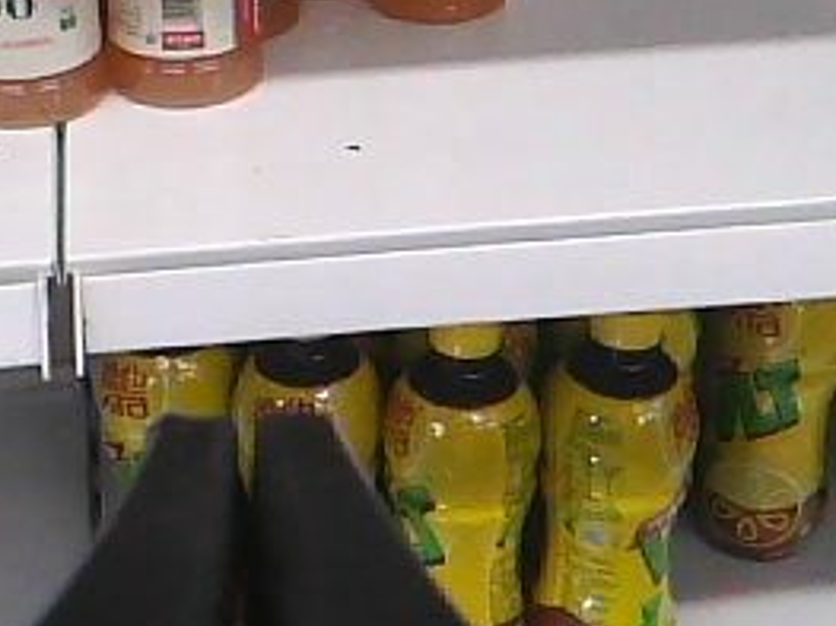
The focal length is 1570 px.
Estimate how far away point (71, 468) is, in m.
0.90
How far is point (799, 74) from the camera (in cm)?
64.2
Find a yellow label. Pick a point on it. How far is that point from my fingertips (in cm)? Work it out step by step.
Where the fingertips would meet: at (246, 531), depth ≈ 12.0 cm
Yellow label: at (611, 449), depth ≈ 66.6 cm
Forward = object depth − fingertip depth = 66.6 − 12.0 = 54.6 cm
Right of the fingertips ≈ 15.5 cm
Down from the fingertips ≈ 10.1 cm
Straight-line distance = √(forward² + right² + down²) = √(54.6² + 15.5² + 10.1²) = 57.6 cm
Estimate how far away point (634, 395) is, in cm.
66.1
